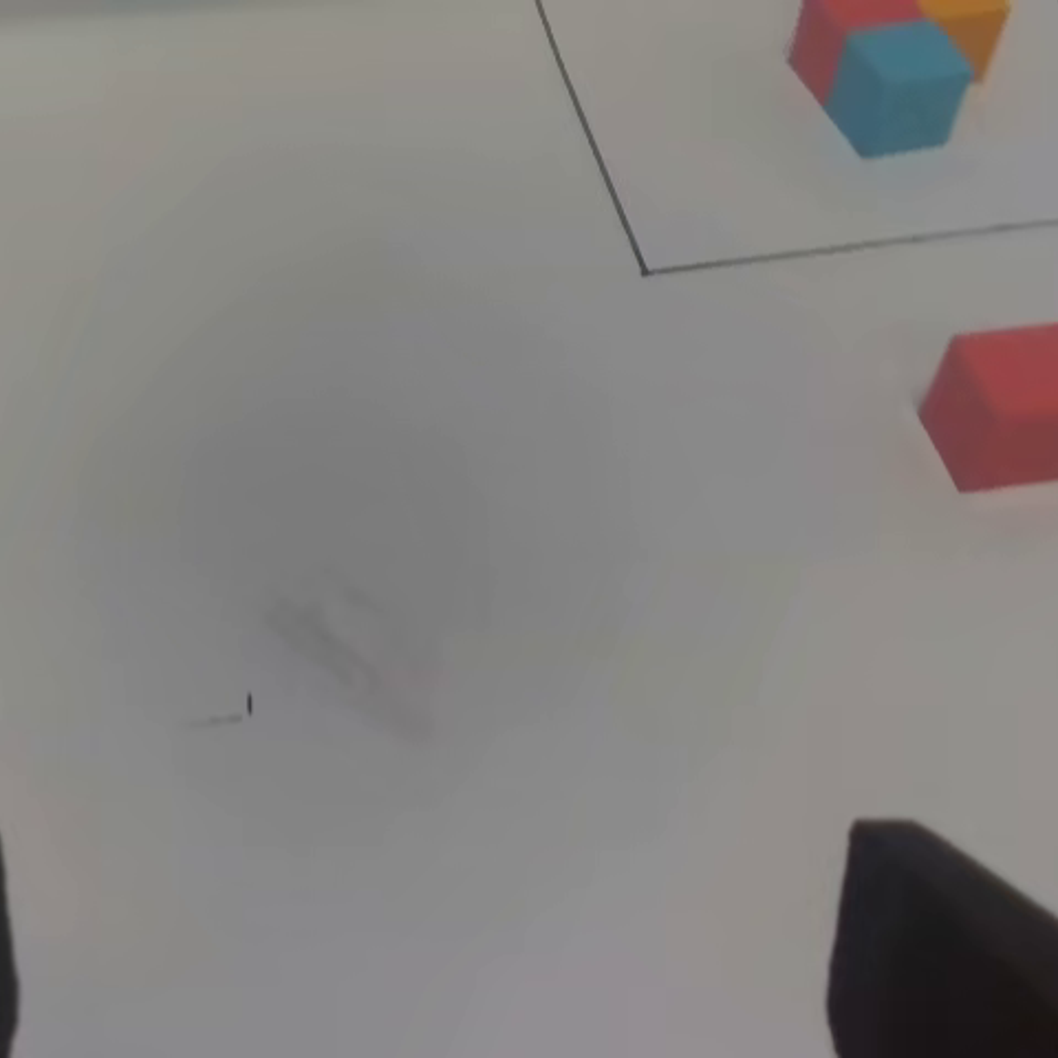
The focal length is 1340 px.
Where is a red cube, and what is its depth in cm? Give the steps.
Location: (1006, 404)
Opposite edges: (996, 332), (1015, 485)
Size in pixels = √((1015 − 996)² + (485 − 332)²) = 154 px
Real size ≈ 5.1 cm
Distance from the camera = focal length × real size / size in pixels = 1340 × 5.1 / 154 = 44.4 cm
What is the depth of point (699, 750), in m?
0.392
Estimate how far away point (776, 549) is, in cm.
43.8
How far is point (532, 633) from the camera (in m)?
0.420
